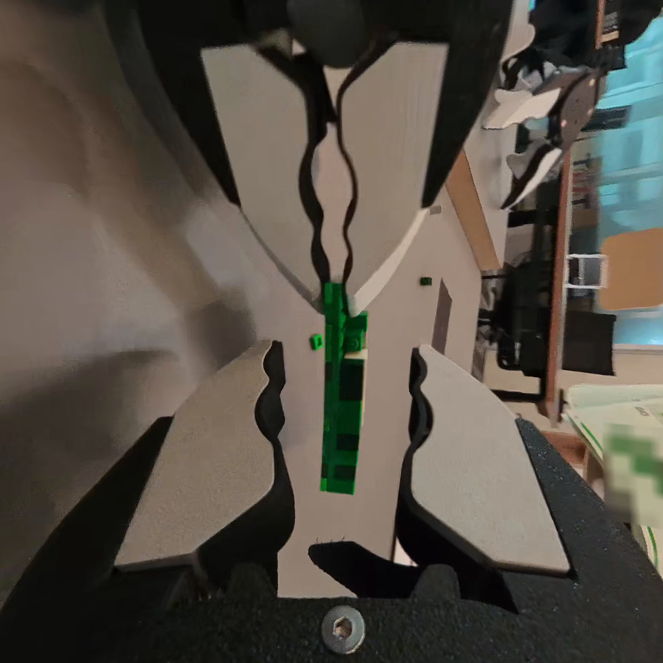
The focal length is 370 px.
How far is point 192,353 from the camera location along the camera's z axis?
0.505 ft

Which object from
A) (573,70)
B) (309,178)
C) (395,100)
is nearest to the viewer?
(395,100)

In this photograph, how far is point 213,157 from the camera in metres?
0.123

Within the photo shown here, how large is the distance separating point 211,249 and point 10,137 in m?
0.067

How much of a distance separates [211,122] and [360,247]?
5.7cm

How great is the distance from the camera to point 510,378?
141.52 inches

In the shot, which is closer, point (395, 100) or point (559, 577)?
point (559, 577)

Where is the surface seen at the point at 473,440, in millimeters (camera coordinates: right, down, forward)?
(33, 26, 81)

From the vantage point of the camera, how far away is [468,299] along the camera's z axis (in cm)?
52.6

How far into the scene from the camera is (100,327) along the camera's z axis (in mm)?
126

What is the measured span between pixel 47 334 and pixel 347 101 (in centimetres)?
10.9

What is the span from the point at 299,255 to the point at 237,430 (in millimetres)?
73

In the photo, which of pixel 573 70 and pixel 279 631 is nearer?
pixel 279 631

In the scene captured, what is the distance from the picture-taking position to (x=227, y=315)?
17.0cm

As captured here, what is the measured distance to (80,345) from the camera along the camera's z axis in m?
0.121

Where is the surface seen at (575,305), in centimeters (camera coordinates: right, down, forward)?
(197.3, -18.3, 294.1)

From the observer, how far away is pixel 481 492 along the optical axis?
0.068 meters

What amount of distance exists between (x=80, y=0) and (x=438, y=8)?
109 mm

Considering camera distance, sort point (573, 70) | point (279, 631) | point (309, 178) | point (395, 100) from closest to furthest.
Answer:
point (279, 631), point (395, 100), point (309, 178), point (573, 70)

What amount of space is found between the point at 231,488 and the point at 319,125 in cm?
10.6

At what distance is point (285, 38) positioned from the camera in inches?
4.76

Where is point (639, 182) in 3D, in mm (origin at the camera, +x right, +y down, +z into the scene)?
(3026, -1423, 3699)

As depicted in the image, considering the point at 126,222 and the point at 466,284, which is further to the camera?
the point at 466,284
